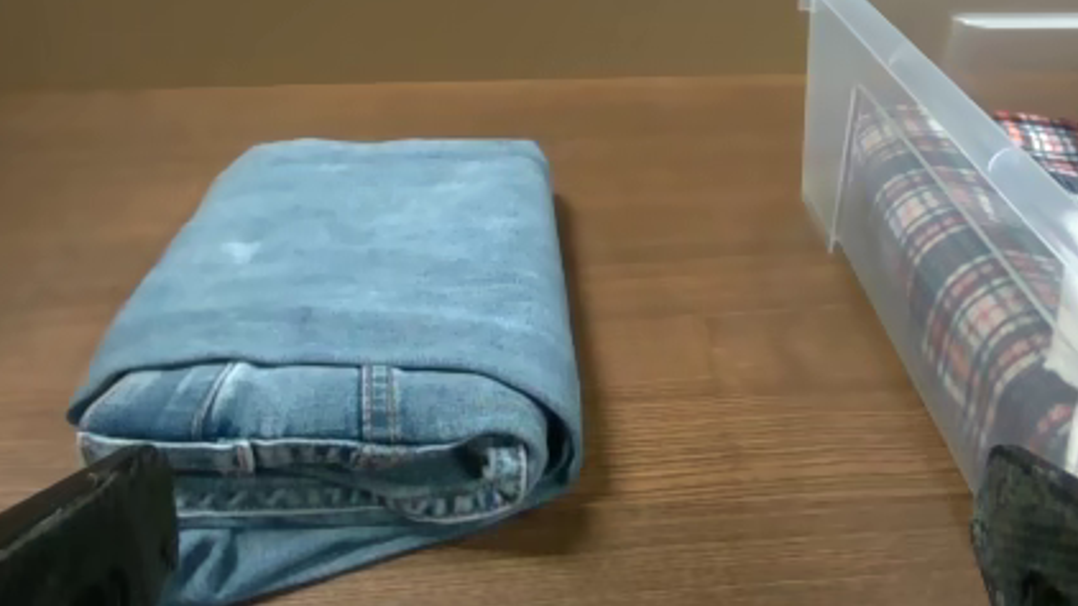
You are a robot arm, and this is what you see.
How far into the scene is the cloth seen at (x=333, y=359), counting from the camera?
Somewhere near 0.281 m.
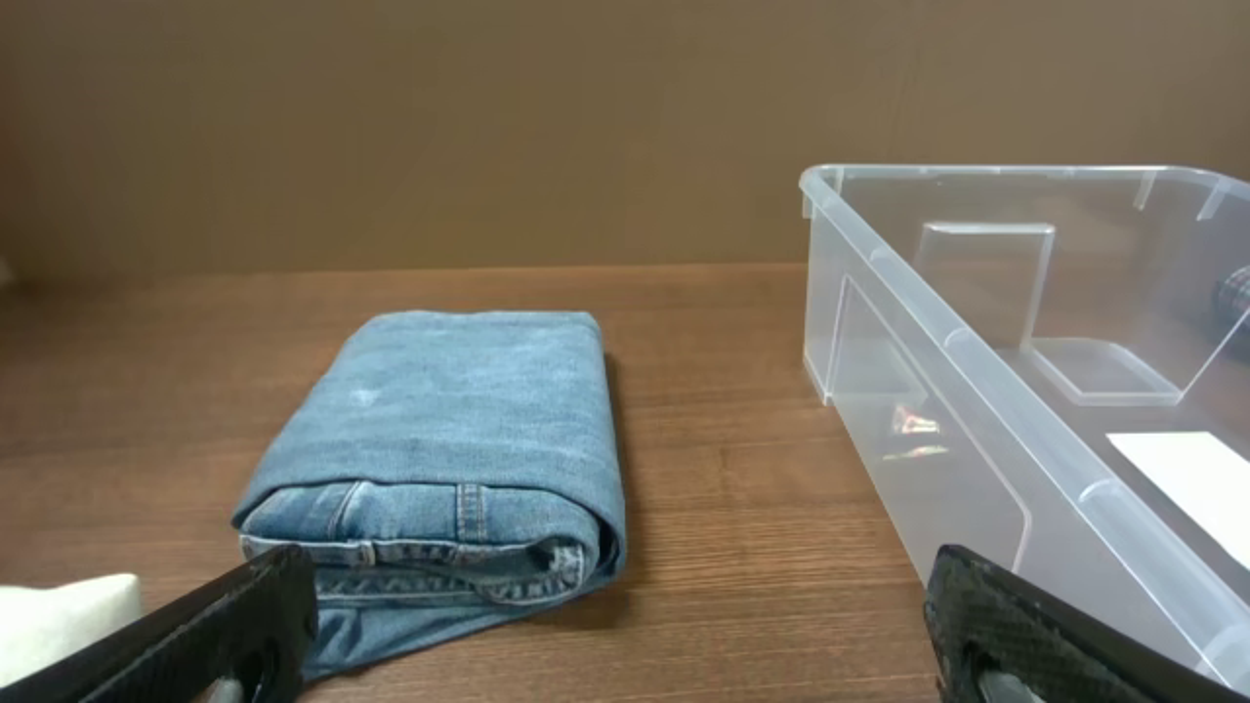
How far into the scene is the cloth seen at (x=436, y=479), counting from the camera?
Somewhere near 0.281 m.
